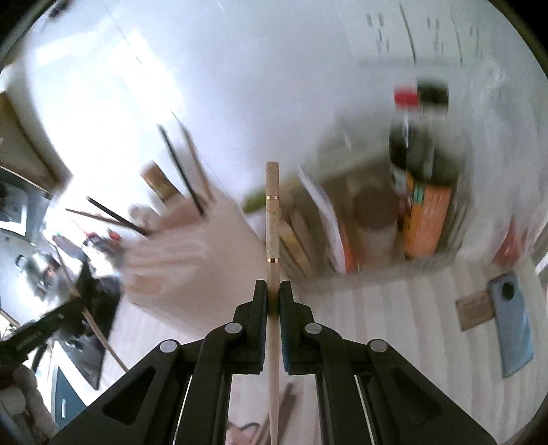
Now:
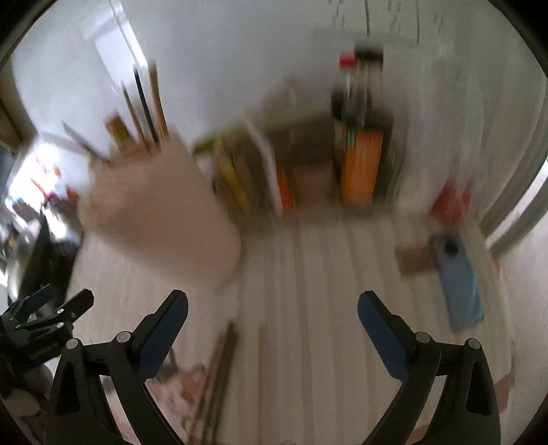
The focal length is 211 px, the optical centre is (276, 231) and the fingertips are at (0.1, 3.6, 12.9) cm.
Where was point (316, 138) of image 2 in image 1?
[377, 188]
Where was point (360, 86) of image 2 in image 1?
[425, 133]
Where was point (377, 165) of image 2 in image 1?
[443, 218]
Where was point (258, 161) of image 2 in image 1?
[316, 217]
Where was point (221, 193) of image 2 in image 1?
[278, 255]
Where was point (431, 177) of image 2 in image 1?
[493, 223]
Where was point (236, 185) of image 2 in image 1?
[295, 246]
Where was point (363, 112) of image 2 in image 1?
[431, 163]
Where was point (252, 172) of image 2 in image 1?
[310, 229]
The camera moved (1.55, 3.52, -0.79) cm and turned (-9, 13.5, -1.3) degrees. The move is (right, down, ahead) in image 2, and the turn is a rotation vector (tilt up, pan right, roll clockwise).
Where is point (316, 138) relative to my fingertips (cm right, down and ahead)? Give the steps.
In image 1: (377, 188)
Lens distortion: too large to triangulate
Estimated depth ≈ 26.0 cm
Right of the camera ≈ 5.4 cm
Down from the camera ≈ -12.4 cm
From the fingertips = (right, down, depth) - fingertips = (5.4, -12.4, 26.0) - (0.1, 3.6, 12.9) = (5.3, -16.0, 13.1) cm
If I closed now, would that point be between the fingertips? no
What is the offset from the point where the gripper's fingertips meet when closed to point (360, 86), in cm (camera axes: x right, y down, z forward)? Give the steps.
In image 1: (425, 133)
Lens distortion: too large to triangulate
Estimated depth ≈ 18.8 cm
Right of the camera ≈ 9.8 cm
Down from the camera ≈ -16.8 cm
From the fingertips = (right, down, depth) - fingertips = (9.8, -16.8, 18.8) - (0.1, 3.6, 12.9) = (9.7, -20.4, 5.9) cm
If I closed now, would that point be between the fingertips? no
